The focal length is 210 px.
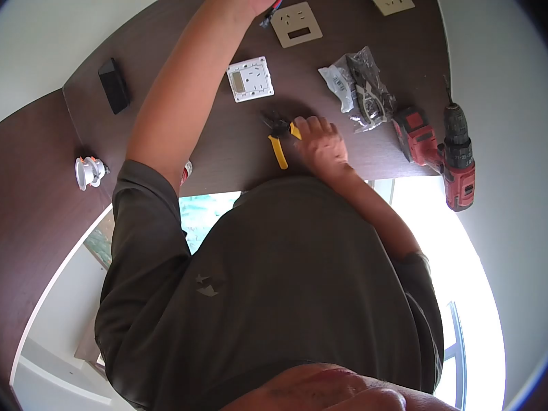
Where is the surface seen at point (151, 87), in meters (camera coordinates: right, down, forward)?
(-0.134, -0.131, 0.176)

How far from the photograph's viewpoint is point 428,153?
0.325m

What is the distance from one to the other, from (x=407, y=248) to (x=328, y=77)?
1.147ft

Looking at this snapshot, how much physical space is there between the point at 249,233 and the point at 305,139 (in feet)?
0.687

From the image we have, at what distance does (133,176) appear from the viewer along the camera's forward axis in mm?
196

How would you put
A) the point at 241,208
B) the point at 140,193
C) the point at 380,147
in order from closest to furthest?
the point at 140,193, the point at 241,208, the point at 380,147

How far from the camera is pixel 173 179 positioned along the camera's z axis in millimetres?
229

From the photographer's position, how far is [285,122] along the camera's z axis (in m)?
0.434

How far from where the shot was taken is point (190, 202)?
67.88 inches

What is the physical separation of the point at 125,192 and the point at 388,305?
322 millimetres

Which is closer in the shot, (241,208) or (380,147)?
(241,208)

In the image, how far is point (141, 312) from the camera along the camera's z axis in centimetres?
14.5

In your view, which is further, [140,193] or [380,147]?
[380,147]

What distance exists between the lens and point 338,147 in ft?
1.221

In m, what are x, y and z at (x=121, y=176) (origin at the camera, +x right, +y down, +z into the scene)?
(-0.173, -0.033, 0.192)

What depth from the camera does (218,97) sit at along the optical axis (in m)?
0.428

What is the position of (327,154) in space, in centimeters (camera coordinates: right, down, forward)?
(9.9, -9.2, 36.8)

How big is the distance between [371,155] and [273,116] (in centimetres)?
24.8

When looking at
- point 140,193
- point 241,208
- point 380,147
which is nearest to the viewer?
point 140,193

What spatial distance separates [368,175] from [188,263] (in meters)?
0.453

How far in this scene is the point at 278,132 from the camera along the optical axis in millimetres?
453

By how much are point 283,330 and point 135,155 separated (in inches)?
9.43
